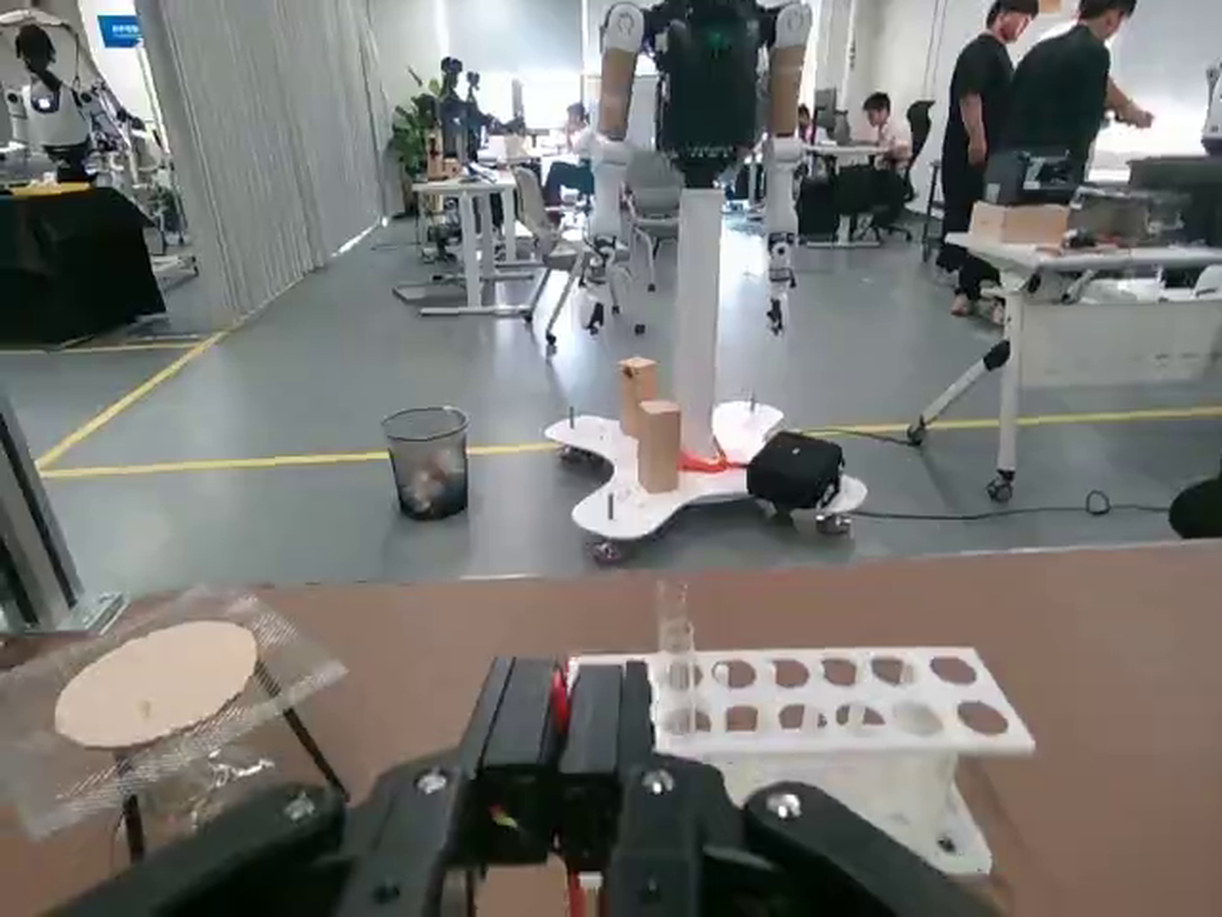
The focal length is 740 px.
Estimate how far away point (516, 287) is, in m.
5.13
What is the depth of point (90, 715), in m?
0.32
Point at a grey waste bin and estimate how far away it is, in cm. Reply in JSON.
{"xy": [426, 438], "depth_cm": 213.7}
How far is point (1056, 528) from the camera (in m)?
2.14
